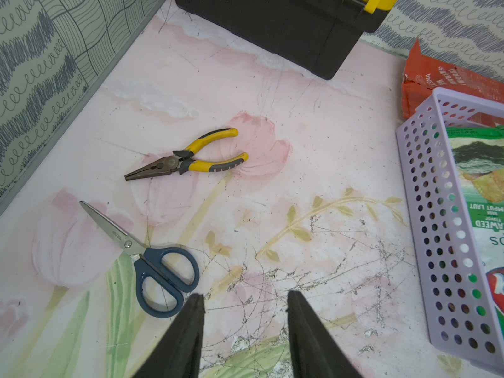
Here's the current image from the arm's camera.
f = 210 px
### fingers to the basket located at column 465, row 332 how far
28.3cm

